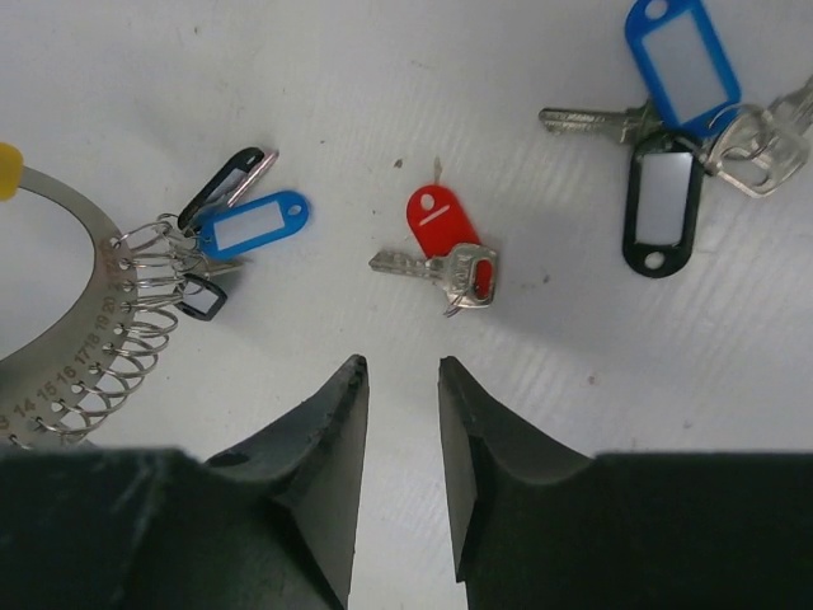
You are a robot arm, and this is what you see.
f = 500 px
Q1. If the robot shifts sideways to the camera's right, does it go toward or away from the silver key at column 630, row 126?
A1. toward

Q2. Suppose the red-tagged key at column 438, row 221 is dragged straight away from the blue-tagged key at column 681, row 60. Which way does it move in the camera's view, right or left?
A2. left

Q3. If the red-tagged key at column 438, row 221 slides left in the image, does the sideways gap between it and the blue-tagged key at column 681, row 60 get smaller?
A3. no

